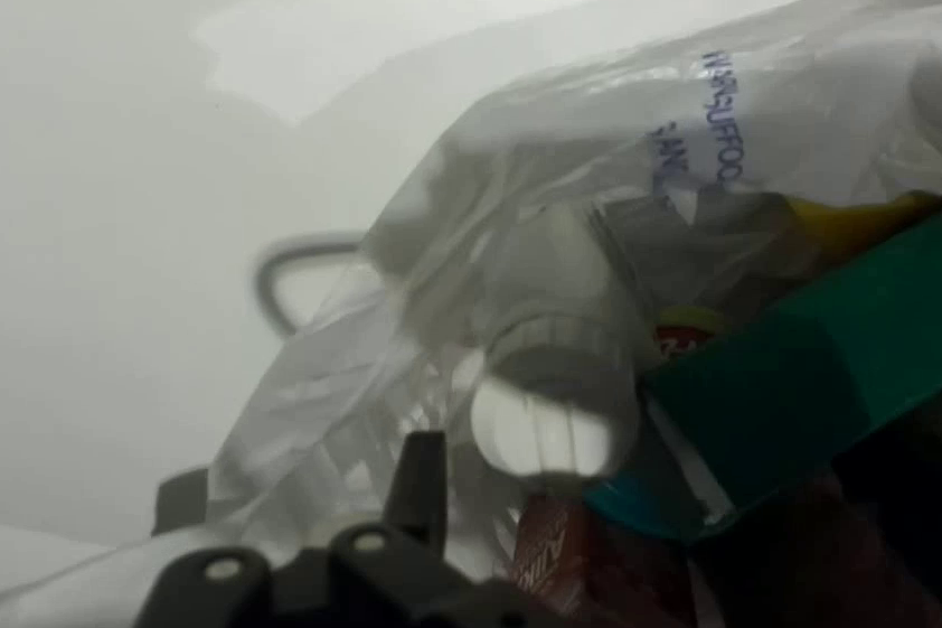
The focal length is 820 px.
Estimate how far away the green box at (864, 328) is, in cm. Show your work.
Actual span: about 3.5 cm
Opposite edges: (833, 271), (910, 410)
Span in the image = sqrt((910 - 833)^2 + (410 - 271)^2) = 159 px
Distance = focal length * actual span / span in the image = 820 * 3.5 / 159 = 18.1 cm
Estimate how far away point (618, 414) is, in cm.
15.5
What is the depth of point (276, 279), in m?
0.27
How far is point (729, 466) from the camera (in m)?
0.17
